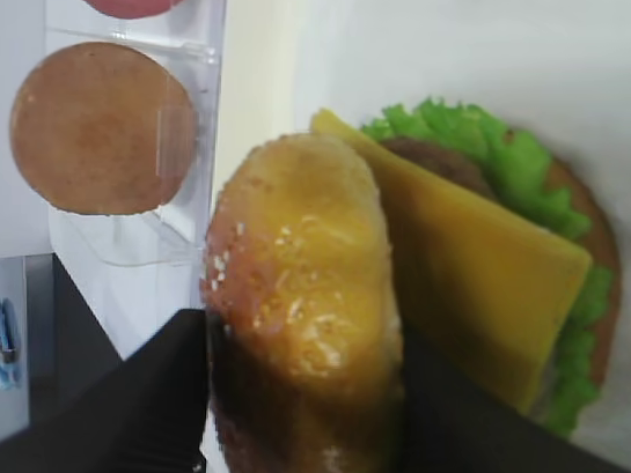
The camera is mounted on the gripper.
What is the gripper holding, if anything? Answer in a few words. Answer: A shiny golden-brown bun top
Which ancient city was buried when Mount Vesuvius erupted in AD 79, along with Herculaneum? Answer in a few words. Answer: Pompeii
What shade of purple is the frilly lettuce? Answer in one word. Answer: Green
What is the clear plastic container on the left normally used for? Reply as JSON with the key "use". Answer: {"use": "holding or storing items"}
Say which is nearer to the lens: the point at column 312, row 451 or the point at column 188, row 150. Answer: the point at column 312, row 451
From the camera, how far is the point at column 591, row 274, in cm? Answer: 12.8cm
Depth reading at the cheese at column 481, row 275, in cm? Answer: 11.5cm
